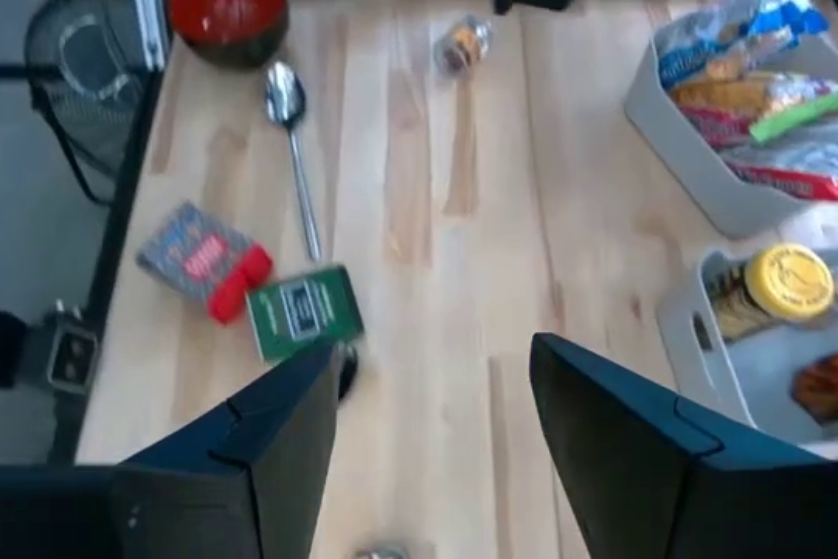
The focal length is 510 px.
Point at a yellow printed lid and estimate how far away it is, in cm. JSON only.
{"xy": [789, 274], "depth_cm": 31.7}
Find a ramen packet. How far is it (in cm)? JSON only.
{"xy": [753, 107], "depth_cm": 39.0}
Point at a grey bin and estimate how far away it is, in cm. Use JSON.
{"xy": [747, 208], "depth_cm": 40.9}
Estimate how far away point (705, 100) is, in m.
0.423
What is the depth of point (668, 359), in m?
0.409
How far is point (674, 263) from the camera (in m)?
0.440
